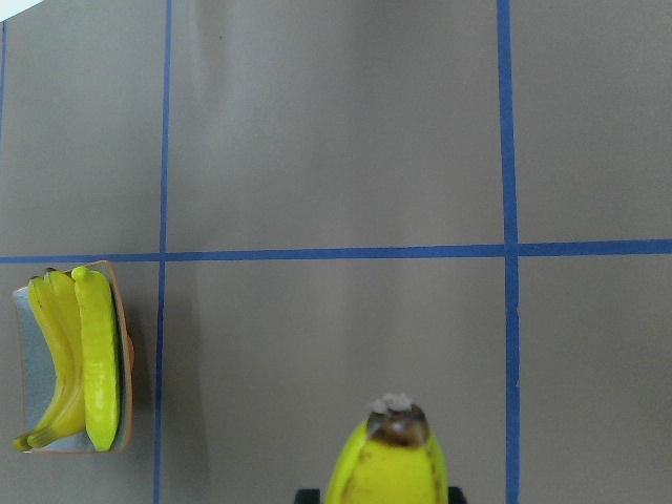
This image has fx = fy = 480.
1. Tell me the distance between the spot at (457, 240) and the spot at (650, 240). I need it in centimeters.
13.5
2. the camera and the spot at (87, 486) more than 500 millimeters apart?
yep
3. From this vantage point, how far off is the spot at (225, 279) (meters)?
0.528
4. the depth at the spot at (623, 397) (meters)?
0.336
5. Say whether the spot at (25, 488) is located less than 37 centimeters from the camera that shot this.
nope
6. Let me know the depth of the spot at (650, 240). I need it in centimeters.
33.2
